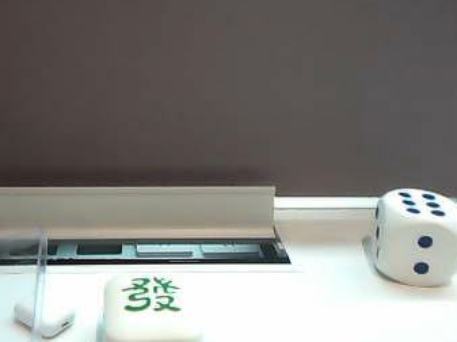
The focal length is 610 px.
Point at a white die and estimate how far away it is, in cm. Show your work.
Position in the image: (418, 235)
Endpoints: (418, 189), (418, 285)
Size in pixels = 285 − 189 = 96 px
Physical size ≈ 10.7 cm
Depth = focal length × physical size / size in pixels = 610 × 10.7 / 96 = 68.0 cm
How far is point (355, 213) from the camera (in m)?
0.83
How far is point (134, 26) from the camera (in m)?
0.72
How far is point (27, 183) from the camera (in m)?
0.80
